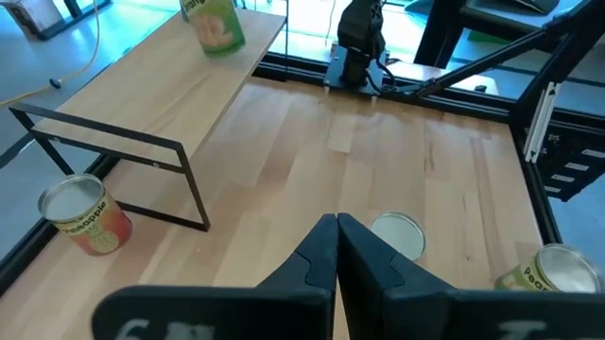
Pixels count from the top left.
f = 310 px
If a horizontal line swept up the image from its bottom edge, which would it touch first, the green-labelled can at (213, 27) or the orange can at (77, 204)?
The orange can

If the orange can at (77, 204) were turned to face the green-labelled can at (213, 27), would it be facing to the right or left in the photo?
Right

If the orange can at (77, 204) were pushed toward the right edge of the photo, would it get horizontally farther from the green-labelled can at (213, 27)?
No

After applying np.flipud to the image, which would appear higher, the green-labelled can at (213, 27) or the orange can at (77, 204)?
The orange can

